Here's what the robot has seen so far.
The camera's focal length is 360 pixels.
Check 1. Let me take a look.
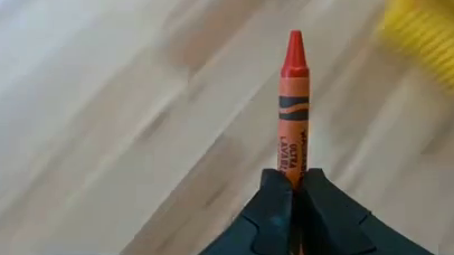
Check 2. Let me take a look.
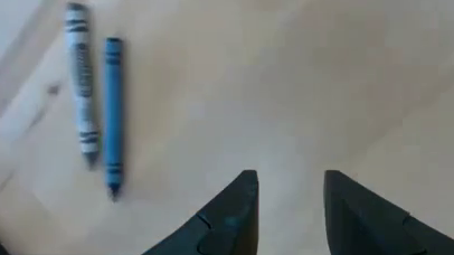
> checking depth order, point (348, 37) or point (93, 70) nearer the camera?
Point (348, 37) is the nearer one.
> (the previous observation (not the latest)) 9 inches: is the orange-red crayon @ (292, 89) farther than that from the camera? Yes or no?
no
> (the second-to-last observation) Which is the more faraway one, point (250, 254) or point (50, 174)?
Point (50, 174) is further.
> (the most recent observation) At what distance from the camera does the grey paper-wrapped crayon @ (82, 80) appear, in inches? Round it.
I'd estimate 8 inches.
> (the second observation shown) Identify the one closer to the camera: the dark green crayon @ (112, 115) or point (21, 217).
the dark green crayon @ (112, 115)
